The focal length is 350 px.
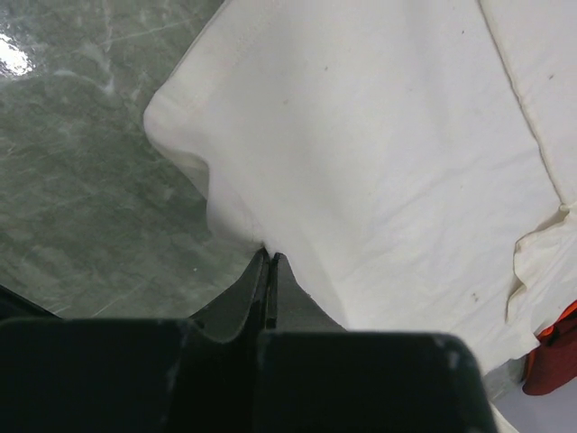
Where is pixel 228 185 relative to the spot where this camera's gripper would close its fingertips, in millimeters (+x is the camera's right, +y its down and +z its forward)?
(-31, -39, 75)

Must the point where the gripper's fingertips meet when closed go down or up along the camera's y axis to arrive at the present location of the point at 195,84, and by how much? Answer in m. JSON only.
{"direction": "up", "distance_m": 0.089}

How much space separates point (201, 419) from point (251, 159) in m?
0.19

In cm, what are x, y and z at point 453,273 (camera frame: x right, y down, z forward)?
(18.0, 6.0, 38.1)

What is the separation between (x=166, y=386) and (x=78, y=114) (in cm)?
17.8

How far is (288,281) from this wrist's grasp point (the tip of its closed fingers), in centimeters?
4.2

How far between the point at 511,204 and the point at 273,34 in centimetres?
30.9

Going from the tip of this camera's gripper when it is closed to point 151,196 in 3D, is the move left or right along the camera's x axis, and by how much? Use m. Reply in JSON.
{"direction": "left", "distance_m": 0.074}

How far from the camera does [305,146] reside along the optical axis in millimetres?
232

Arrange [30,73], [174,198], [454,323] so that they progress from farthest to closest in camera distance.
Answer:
[454,323], [174,198], [30,73]

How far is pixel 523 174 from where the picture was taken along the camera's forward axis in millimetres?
348

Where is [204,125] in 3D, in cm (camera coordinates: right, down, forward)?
(-4.7, -5.3, 20.0)

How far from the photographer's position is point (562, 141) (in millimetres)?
343

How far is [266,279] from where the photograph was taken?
4.59 inches

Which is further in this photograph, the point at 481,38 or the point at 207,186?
the point at 481,38

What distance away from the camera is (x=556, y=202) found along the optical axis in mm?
402

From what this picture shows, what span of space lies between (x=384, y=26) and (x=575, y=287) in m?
0.56

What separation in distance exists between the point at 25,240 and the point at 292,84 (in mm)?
172

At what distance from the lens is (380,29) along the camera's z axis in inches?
8.40

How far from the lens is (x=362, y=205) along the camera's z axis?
0.28 metres

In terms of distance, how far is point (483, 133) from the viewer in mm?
295

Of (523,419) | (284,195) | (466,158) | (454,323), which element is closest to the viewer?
(284,195)

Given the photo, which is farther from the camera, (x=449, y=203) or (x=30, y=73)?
(x=449, y=203)

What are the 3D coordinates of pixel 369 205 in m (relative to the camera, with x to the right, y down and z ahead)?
(0.065, -0.011, 0.281)

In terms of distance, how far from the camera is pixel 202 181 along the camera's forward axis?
0.21m

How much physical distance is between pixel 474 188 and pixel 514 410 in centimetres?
63.6

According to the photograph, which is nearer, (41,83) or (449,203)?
(41,83)
